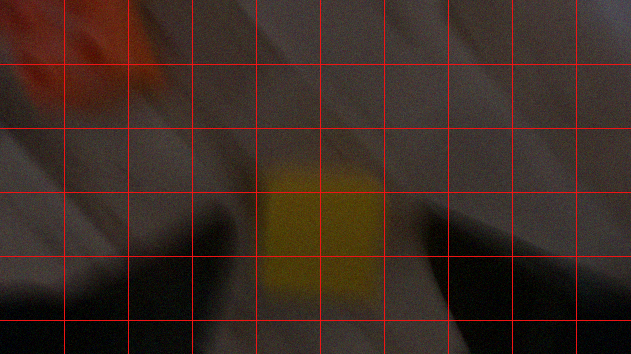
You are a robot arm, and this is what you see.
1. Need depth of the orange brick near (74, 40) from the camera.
Depth: 3.6 inches.
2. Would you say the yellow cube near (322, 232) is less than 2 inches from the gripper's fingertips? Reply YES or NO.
YES.
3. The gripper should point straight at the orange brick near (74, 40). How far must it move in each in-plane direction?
It needs 2.8 inches left and 2.1 inches up.
